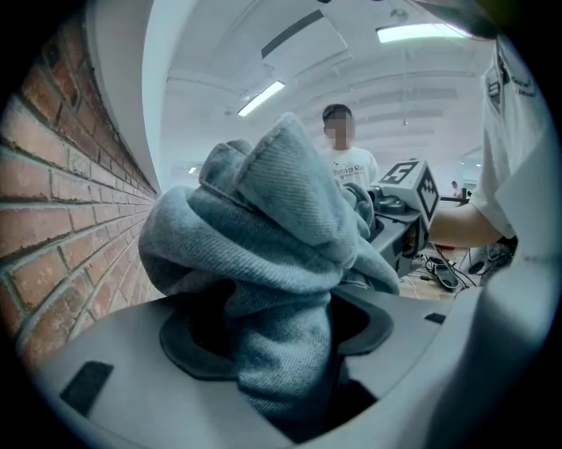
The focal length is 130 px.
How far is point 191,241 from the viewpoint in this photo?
0.205ft

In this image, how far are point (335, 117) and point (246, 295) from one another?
37.41 inches

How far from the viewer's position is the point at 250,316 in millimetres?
69

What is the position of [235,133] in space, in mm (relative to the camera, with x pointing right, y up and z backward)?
(-1125, 2305, -3032)

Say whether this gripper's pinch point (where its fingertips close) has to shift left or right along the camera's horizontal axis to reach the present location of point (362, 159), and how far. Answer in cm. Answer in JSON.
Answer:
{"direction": "right", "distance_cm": 52.5}

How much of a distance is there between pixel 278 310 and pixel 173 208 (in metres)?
0.086

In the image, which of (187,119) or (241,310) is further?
(187,119)

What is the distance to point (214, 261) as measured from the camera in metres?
0.063

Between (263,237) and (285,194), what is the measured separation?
27 millimetres

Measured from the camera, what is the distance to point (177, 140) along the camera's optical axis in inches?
84.20

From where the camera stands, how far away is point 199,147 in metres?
2.558

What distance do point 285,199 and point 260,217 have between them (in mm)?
18

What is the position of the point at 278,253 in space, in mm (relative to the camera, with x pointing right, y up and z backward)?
(0, -19, -75)

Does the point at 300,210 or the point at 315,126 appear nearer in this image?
the point at 300,210

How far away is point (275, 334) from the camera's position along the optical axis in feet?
0.206

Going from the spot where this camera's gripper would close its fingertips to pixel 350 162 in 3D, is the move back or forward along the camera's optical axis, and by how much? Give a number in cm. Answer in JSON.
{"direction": "forward", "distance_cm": 61.3}

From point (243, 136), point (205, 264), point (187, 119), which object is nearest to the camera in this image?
point (205, 264)

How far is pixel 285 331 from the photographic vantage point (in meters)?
0.063

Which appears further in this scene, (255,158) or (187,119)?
(187,119)

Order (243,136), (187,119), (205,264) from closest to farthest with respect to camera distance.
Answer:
(205,264), (187,119), (243,136)

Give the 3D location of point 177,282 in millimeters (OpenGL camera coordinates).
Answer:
(-74, -46, -78)

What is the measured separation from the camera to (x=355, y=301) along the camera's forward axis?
0.067 metres

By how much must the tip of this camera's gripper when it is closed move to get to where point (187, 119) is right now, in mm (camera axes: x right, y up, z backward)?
(-1949, 2219, -1955)

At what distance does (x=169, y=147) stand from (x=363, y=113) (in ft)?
16.301

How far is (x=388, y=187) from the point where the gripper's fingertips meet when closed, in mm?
192

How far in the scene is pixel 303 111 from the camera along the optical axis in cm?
292.3
